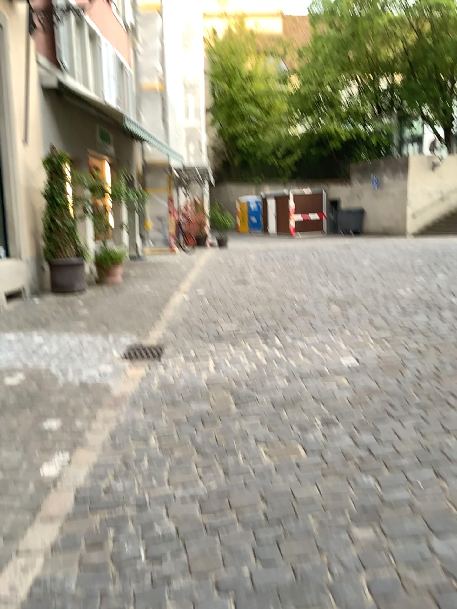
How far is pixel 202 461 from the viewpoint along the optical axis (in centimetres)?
284

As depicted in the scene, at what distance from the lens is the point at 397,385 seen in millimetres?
3678

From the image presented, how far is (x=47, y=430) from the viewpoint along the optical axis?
10.7 feet

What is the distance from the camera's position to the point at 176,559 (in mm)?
2094

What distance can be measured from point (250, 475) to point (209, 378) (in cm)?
155

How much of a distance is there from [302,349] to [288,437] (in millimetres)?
1759

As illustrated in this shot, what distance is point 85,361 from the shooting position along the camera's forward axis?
4.52 metres

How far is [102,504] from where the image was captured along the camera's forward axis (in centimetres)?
251

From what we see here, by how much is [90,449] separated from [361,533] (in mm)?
1663

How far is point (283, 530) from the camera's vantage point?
2221mm

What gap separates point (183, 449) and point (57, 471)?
0.71 meters

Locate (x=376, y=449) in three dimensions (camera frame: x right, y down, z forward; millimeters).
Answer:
(813, 815, 2812)

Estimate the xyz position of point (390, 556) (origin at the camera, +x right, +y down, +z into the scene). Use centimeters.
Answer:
(64, 101, 202)

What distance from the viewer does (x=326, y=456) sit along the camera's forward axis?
279cm

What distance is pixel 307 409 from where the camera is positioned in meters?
3.42

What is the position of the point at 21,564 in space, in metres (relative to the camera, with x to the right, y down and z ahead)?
(-0.87, 1.09, 2.12)

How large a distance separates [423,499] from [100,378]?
8.88ft
